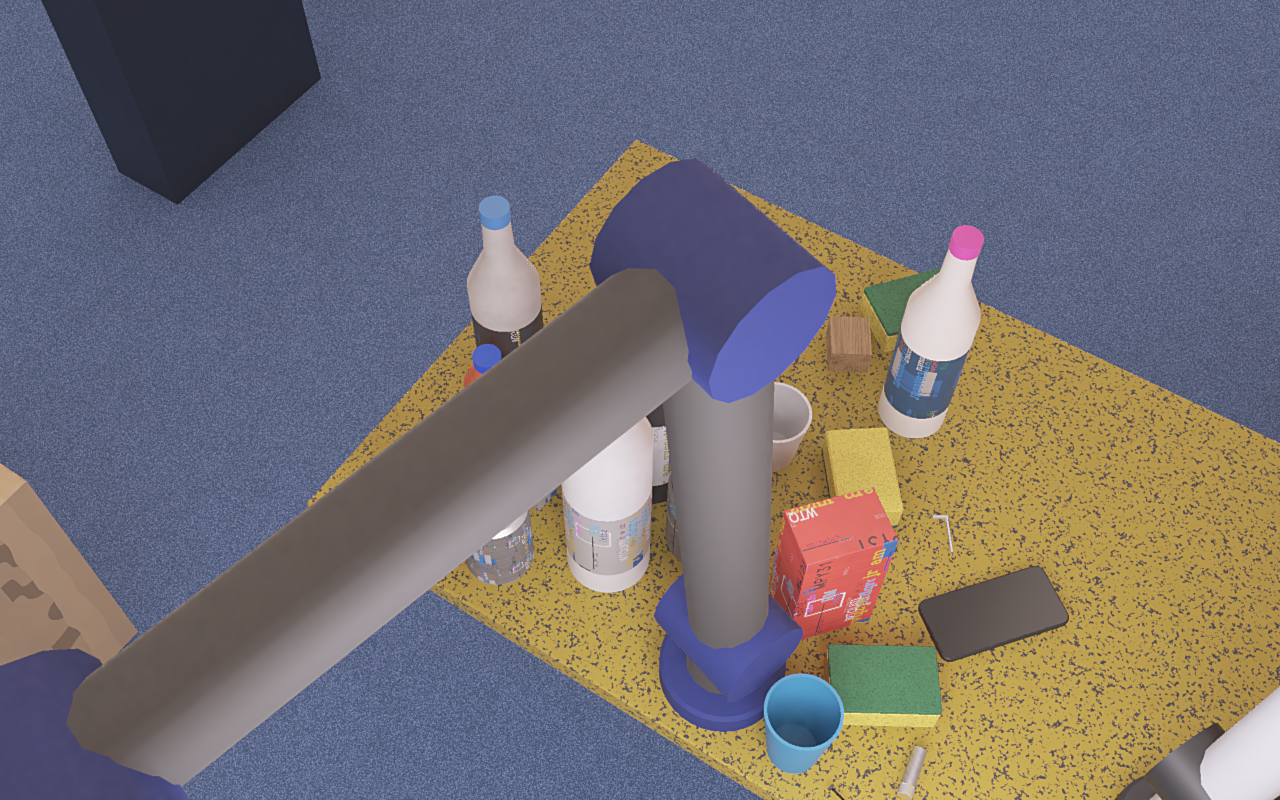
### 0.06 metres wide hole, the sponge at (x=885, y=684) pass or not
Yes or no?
No.

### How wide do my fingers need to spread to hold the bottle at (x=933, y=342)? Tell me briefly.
0.07 metres or so.

